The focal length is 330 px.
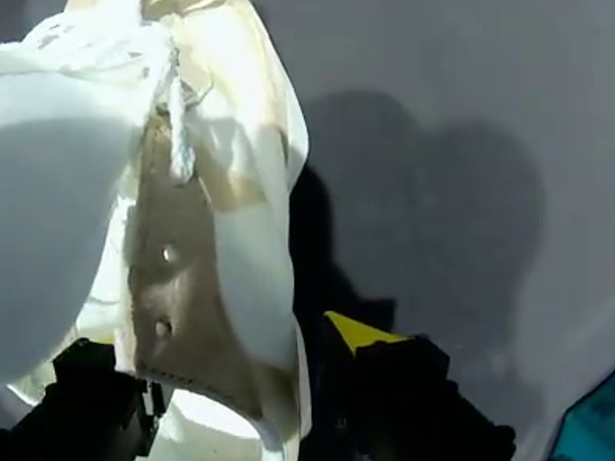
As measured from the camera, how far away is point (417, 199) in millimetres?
163

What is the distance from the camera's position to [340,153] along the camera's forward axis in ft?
0.52

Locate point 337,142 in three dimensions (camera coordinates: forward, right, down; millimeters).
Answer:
(159, 15, -43)

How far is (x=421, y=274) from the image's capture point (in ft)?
0.55

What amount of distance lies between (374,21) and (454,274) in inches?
5.65

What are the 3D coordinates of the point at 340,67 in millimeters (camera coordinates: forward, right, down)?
(156, 19, -82)

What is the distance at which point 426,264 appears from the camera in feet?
0.55

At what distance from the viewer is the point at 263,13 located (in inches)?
5.95

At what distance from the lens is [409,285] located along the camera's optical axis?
0.546 feet

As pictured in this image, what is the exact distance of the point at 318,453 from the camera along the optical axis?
6.83 inches

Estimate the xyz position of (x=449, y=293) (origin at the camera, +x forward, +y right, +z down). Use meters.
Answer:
(0.168, 0.078, 0.035)

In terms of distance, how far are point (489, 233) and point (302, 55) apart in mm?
139

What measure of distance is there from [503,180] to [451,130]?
0.04m

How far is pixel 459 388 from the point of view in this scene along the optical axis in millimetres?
174

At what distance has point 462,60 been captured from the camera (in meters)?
0.16

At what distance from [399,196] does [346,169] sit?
0.100ft

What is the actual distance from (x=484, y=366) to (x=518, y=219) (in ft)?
0.29

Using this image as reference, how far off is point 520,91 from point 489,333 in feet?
0.47
